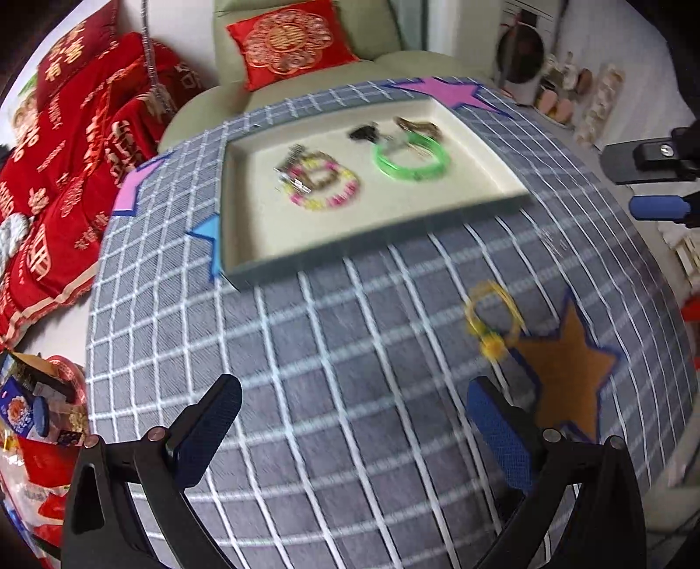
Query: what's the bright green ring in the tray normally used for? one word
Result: Adornment
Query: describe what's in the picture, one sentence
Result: A gripper is over a table with a grey checked, star-patterned cloth, where a shallow tray holds some bracelets, with a green seat and red fabric in the background.
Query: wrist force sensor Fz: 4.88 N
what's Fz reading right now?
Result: Fz is reading 4.88 N.
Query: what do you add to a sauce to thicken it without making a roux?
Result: A cornstarch slurry
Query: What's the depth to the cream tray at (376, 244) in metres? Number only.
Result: 0.214
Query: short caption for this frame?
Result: Bracelets on a checked tablecloth
